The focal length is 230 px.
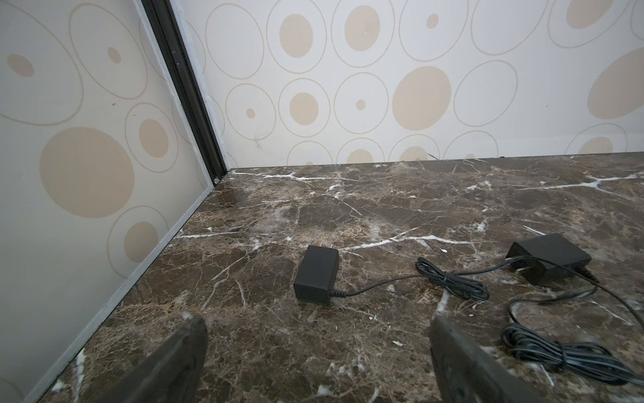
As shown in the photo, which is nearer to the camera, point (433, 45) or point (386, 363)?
point (386, 363)

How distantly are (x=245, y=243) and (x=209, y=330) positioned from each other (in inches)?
4.21

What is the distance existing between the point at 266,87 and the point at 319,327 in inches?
15.78

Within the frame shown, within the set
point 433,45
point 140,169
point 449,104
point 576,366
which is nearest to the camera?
point 576,366

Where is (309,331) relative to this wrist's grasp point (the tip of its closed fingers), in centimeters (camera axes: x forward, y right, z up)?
(10.9, -0.8, -5.9)

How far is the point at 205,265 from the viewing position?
0.908 feet

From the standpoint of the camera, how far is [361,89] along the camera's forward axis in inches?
16.70

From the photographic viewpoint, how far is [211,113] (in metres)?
0.469

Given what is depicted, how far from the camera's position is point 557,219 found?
28.5cm

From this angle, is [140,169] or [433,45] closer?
[140,169]

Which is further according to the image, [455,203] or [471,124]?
[471,124]

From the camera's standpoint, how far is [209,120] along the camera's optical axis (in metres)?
0.468

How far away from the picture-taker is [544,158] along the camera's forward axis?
1.322 ft

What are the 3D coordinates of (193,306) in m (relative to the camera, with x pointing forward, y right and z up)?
(0.234, -0.130, -0.102)

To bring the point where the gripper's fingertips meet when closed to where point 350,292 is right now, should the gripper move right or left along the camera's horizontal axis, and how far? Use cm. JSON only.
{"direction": "right", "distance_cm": 3.0}

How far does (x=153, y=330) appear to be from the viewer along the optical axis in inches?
8.57

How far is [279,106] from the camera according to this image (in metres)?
0.452

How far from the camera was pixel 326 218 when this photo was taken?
32.7 centimetres

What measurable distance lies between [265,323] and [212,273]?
3.77 inches

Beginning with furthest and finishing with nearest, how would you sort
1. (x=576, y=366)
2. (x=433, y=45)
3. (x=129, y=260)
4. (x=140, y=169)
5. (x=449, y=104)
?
(x=449, y=104) > (x=433, y=45) > (x=140, y=169) > (x=129, y=260) > (x=576, y=366)

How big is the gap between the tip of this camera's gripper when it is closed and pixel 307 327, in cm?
12.7

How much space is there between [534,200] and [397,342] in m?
0.289

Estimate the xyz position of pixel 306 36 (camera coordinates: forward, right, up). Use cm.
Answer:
(38.9, -2.2, 26.5)

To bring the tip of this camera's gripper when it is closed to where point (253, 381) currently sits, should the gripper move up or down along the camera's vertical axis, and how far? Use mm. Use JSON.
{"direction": "down", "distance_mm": 82}

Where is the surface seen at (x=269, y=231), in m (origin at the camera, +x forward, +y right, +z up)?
(0.315, -0.069, -0.040)

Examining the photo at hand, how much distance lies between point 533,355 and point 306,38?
0.468 m

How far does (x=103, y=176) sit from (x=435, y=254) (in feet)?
1.406
